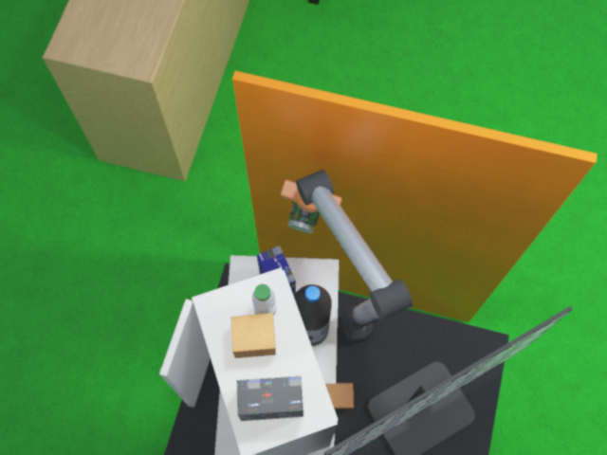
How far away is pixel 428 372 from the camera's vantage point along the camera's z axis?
187.0 cm

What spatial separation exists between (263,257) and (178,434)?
0.467 m

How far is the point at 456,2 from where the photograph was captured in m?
3.221

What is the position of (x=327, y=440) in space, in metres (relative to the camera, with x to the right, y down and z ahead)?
(0.052, 0.461, 1.661)

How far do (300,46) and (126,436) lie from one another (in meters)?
1.651

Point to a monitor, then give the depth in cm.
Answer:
(439, 413), 183.3 cm

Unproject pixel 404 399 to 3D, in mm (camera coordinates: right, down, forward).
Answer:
(243, 414, 1846)

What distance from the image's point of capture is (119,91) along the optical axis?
93.54 inches

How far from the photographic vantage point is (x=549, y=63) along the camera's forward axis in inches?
122.49

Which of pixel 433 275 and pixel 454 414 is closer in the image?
pixel 454 414

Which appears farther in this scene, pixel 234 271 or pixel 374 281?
pixel 234 271

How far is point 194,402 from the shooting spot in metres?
1.837

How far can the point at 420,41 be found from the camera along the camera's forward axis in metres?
3.150

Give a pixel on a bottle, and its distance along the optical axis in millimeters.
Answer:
(264, 300), 1406 millimeters

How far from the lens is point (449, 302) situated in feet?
8.456

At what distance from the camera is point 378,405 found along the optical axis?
1841mm

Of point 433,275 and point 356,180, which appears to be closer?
point 356,180

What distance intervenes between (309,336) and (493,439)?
108.3cm

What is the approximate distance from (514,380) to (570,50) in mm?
1391
